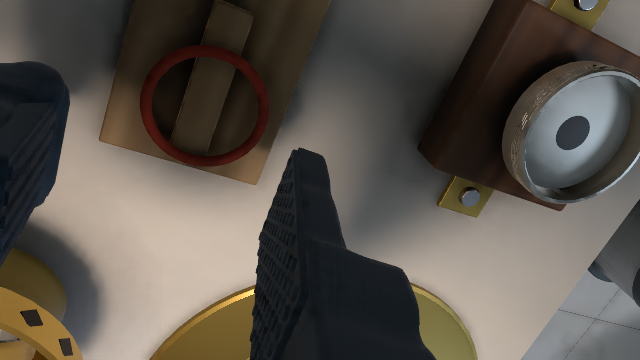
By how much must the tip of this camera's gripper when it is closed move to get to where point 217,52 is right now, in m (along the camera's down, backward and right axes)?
(-0.048, -0.022, -0.021)

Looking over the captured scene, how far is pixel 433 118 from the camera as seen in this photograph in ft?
0.687

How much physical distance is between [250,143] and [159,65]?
0.139 ft

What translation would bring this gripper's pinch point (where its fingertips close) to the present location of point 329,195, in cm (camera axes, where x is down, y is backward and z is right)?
(0.0, 2.9, 1.6)

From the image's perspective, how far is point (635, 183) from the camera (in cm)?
25.2

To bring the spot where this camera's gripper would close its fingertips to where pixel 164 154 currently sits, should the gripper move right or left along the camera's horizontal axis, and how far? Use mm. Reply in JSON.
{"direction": "left", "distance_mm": 48}

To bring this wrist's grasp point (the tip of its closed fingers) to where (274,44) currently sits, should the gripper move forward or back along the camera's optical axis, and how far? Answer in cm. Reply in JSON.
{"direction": "forward", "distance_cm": 3.6}

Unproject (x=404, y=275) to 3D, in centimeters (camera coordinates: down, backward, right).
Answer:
(1.8, -9.1, 1.6)

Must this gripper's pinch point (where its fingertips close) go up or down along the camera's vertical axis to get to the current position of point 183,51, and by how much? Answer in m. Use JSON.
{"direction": "up", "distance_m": 0.047}

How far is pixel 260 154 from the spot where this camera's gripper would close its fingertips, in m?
0.058

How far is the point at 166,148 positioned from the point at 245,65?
0.043 metres

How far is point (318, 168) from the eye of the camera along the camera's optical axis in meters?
0.128

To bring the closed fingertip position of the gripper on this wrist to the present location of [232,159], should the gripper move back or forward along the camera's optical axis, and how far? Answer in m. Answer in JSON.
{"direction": "forward", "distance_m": 0.041}

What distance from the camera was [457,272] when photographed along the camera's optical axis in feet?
0.841

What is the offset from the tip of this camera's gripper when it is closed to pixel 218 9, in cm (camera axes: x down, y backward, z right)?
(-6.1, -2.0, -2.1)

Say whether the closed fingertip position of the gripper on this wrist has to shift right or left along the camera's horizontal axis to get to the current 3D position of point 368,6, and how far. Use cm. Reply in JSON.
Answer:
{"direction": "right", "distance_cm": 3.2}

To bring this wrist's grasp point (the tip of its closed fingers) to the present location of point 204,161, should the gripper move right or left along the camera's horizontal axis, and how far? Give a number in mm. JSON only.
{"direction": "left", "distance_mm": 30}

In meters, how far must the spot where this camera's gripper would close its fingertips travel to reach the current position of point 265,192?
0.070

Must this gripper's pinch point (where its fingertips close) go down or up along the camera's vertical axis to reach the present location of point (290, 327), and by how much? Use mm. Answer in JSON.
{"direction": "down", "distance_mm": 21}

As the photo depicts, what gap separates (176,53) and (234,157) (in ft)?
0.142
